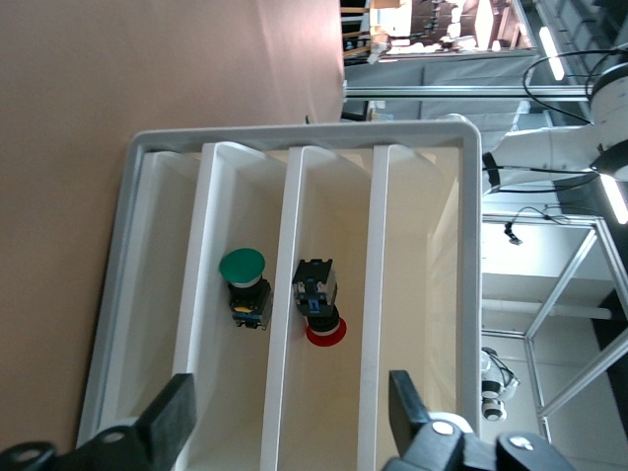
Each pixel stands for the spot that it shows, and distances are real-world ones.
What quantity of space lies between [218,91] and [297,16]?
0.44 metres

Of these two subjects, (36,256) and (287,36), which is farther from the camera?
(287,36)

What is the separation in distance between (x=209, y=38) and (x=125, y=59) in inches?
6.39

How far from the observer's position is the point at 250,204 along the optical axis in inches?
14.47

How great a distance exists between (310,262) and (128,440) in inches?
9.10

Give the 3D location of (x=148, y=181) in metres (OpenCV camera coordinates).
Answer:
(-0.141, -0.046, 0.326)

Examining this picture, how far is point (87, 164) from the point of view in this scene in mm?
291

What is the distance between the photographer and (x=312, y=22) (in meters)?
0.95

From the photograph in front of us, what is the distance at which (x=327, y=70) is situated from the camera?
1151 millimetres

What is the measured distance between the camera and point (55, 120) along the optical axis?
0.865 ft

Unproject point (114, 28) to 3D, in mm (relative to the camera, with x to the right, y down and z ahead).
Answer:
(-162, -169, 313)

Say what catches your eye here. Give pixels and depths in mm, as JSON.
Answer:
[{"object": "green-capped button", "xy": [244, 285], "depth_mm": 321}, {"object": "red-capped button", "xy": [319, 306], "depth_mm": 318}]

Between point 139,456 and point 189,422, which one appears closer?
point 139,456

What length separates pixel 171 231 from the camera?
1.091 ft

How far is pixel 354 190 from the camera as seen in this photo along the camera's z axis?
0.37 meters

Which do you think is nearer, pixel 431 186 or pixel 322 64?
pixel 431 186

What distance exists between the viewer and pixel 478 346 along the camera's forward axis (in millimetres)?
243

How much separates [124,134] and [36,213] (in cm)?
10.6
